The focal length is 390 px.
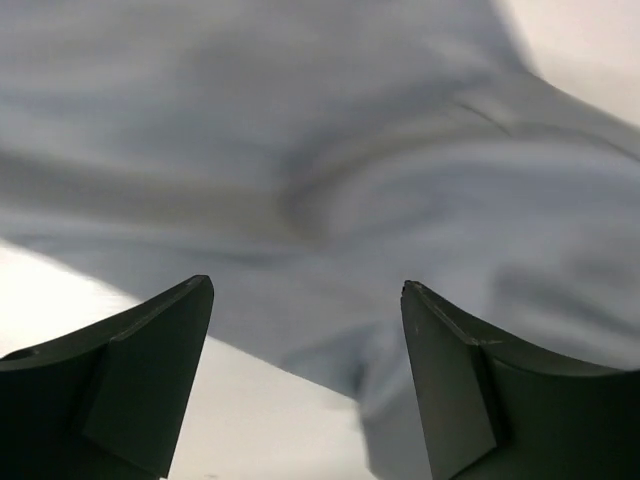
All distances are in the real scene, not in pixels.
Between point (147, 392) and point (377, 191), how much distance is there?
23.4cm

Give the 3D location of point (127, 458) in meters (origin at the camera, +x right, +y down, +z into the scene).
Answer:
(-0.044, 0.049, 0.088)

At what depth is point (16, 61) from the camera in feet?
0.700

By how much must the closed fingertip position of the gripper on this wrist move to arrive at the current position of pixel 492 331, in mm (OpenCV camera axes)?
(47, 4, -56)

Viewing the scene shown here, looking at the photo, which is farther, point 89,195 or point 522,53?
point 522,53

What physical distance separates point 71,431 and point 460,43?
34.3 centimetres

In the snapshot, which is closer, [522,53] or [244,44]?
[244,44]

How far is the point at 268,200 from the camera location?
0.273 m

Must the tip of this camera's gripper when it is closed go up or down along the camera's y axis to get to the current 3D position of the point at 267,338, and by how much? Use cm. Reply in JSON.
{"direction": "down", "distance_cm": 6.1}

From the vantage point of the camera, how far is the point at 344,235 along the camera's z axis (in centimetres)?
30.1

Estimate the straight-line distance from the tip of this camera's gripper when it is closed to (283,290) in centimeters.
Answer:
15.5

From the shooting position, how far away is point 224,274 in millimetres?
284

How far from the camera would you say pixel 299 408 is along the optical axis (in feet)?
1.214

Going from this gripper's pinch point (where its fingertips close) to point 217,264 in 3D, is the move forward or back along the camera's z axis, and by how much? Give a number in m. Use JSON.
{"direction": "forward", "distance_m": 0.129}

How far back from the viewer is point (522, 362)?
0.237ft

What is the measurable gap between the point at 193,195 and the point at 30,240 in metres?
0.113

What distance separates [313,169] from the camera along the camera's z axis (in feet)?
0.918

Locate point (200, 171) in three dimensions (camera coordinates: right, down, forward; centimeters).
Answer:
(-7.6, -4.6, 24.9)

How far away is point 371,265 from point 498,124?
164mm

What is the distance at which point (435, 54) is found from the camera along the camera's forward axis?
0.299 metres

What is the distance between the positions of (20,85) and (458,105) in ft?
0.994

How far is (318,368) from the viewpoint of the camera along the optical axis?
0.351m

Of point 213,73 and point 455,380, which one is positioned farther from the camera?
point 213,73

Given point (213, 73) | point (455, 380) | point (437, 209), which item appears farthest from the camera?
point (437, 209)

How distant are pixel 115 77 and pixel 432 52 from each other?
22.3cm

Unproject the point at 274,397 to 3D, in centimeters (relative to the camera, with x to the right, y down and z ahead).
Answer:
(-4.1, 14.0, 35.6)

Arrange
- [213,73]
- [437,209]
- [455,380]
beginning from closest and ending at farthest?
[455,380] < [213,73] < [437,209]
